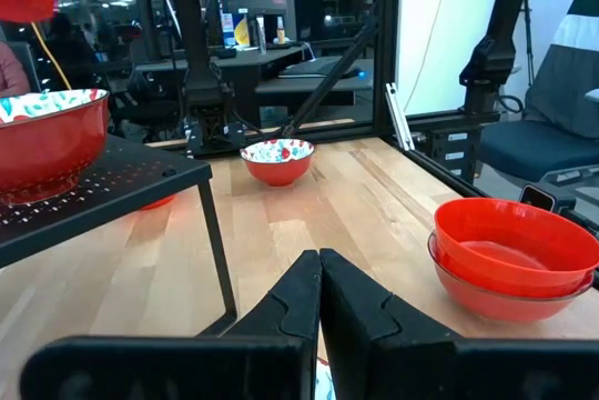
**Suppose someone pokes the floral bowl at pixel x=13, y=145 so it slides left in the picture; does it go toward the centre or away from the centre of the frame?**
away from the centre

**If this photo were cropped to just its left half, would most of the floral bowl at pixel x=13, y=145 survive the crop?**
yes

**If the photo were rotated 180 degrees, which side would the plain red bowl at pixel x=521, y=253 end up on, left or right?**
left

